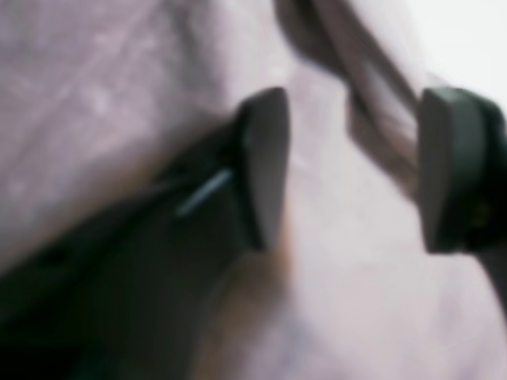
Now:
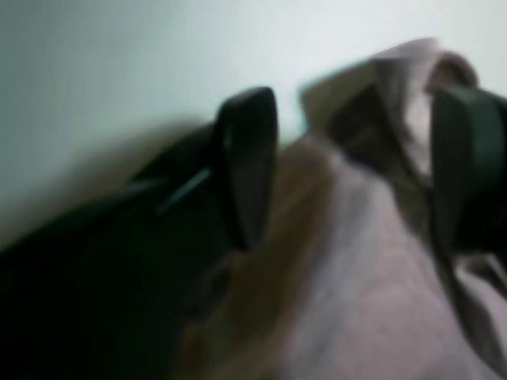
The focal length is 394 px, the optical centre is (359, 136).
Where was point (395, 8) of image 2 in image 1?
out of view
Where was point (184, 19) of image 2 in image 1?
out of view
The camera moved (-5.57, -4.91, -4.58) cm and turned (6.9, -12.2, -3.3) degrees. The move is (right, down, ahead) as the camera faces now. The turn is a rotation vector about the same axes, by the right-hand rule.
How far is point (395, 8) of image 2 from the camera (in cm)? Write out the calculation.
In image 1: out of view, so can't triangulate
Depth: about 16.9 cm
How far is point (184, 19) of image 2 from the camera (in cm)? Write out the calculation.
In image 1: out of view, so can't triangulate
Depth: about 12.9 cm
